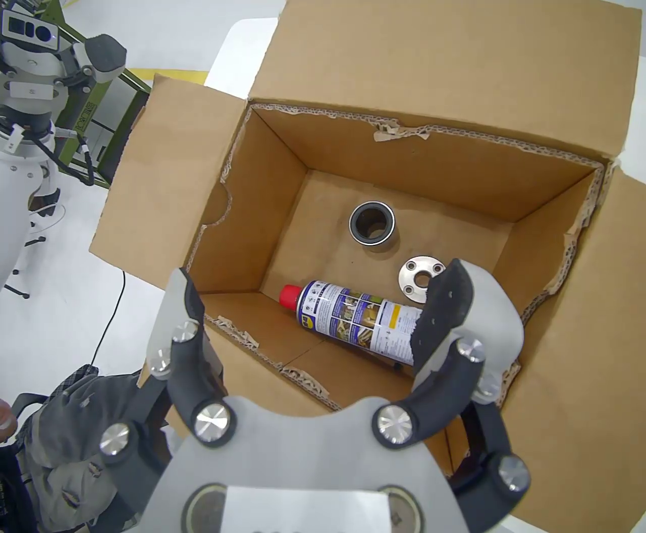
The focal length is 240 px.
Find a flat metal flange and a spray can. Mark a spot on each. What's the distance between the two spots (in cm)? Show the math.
Flat metal flange: pixel (417, 281), depth ≈ 29.5 cm
Spray can: pixel (353, 315), depth ≈ 27.3 cm
Offset across the image ≈ 9.0 cm
Depth offset = 29.5 - 27.3 = 2.2 cm
Distance = √(offset across the image² + depth offset²) = √(9.0² + 2.2²) = 9.3 cm
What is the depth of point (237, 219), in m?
0.300
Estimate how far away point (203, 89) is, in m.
0.252
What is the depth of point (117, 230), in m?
0.269
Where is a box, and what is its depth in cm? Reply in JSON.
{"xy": [404, 166], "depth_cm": 25.2}
